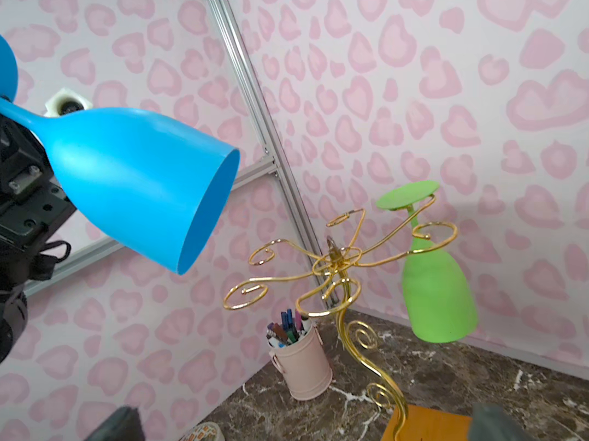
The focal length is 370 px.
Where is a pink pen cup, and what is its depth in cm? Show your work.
Location: (301, 361)
Opposite edges: (294, 343), (319, 394)
Size in the image = sqrt((319 - 294)**2 + (394 - 343)**2) = 57 px
Real size ~ 11.1 cm
Depth = focal length * real size / size in the image = 370 * 11.1 / 57 = 72.1 cm
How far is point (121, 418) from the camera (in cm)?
8.7
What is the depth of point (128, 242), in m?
0.207
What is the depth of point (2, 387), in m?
0.638
